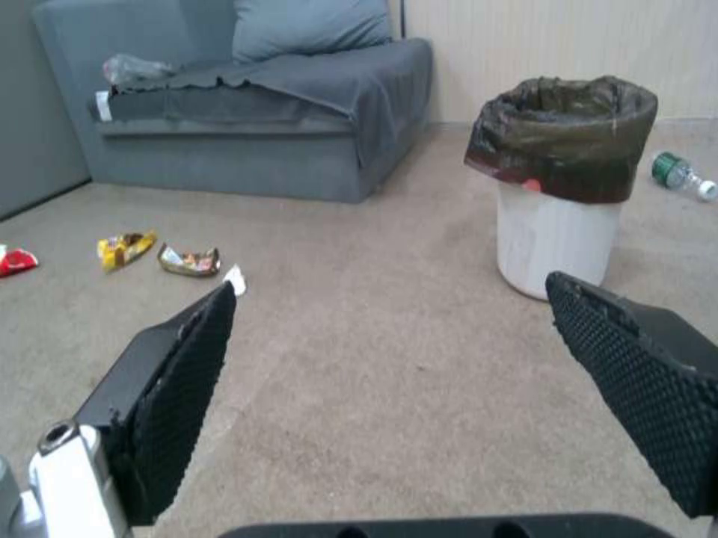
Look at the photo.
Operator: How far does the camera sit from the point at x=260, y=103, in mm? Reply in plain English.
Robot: From the lens, the point at x=260, y=103 is about 1158 mm away.
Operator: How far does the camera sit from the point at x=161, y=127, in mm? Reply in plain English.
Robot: From the lens, the point at x=161, y=127 is about 1419 mm away.
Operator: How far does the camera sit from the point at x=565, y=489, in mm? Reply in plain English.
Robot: From the lens, the point at x=565, y=489 is about 457 mm away.
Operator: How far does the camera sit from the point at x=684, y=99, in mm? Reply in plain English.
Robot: From the lens, the point at x=684, y=99 is about 1396 mm away.
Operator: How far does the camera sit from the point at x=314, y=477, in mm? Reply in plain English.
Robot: From the lens, the point at x=314, y=477 is about 512 mm away.
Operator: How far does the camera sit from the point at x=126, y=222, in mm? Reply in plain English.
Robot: From the lens, the point at x=126, y=222 is about 1325 mm away.
